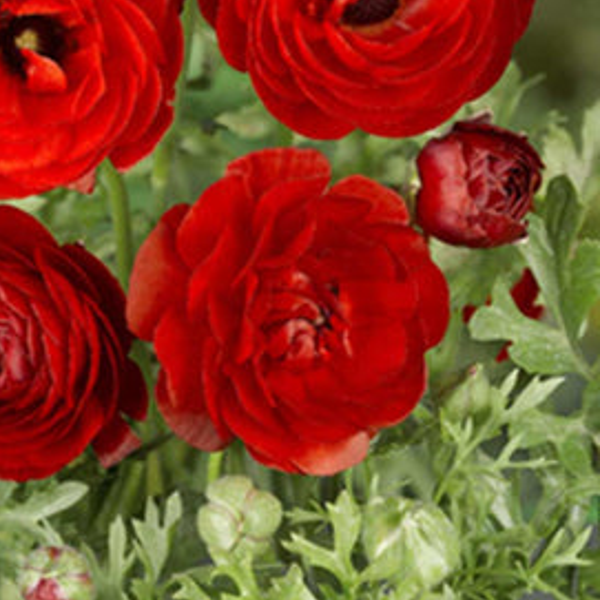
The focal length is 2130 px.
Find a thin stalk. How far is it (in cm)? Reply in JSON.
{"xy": [182, 78], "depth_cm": 68.6}
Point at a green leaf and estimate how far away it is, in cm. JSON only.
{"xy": [523, 335], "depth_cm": 63.8}
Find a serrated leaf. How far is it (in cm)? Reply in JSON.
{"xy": [541, 262], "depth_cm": 64.8}
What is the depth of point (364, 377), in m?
0.59
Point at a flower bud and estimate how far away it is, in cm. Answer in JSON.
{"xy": [477, 184], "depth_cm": 61.5}
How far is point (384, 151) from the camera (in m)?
0.72
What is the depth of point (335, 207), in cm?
58.8
